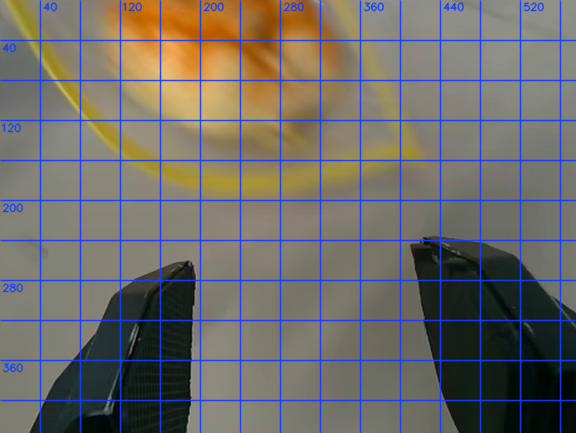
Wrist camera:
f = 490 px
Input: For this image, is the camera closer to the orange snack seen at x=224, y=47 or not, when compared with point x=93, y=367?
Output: Nope
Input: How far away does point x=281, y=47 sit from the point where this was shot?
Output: 7.7 in
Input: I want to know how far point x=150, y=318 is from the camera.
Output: 2.8 in
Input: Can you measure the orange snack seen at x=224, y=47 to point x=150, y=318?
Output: 5.7 in
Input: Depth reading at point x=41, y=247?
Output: 7.4 in
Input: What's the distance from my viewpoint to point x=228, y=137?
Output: 7.9 in
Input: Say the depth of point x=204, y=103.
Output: 7.6 in
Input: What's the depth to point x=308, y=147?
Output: 7.7 in
